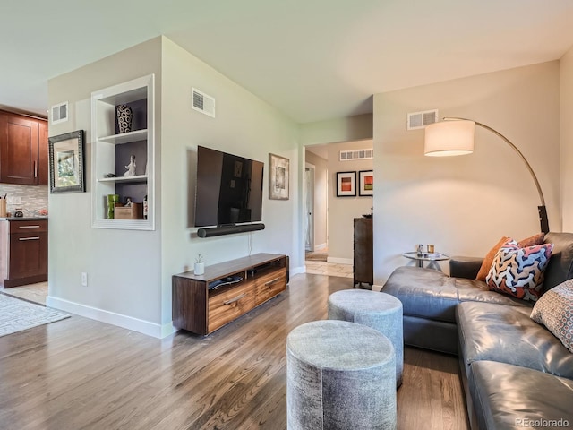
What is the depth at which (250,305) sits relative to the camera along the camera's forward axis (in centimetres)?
302

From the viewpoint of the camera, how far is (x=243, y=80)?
3.33 m

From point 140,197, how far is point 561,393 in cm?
314

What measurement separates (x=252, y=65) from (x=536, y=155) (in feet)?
10.2

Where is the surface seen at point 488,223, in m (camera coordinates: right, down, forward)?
(2.24, 0.09, 3.22)

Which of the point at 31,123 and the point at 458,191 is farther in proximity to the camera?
the point at 31,123

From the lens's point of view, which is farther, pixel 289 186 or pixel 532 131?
pixel 289 186

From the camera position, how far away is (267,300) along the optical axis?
11.0 ft

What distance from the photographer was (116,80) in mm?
2732

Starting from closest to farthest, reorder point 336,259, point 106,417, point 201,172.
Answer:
point 106,417 < point 201,172 < point 336,259

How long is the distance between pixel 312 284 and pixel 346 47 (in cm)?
303

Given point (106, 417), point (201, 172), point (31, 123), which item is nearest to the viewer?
point (106, 417)

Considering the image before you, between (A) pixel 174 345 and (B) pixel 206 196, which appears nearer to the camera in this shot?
(A) pixel 174 345

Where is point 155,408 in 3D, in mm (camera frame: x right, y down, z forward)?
(-719, 1063, 1590)

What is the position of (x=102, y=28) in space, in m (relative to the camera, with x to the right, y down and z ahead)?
(-1.48, -1.50, 2.34)

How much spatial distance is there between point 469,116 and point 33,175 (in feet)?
20.2

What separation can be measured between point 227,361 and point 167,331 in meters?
0.74

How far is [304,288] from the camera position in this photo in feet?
13.2

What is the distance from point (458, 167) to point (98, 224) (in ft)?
12.8

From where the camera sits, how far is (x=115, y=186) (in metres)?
2.99

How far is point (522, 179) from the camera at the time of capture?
309 cm

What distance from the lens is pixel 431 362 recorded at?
2.07 metres

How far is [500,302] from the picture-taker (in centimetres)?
198
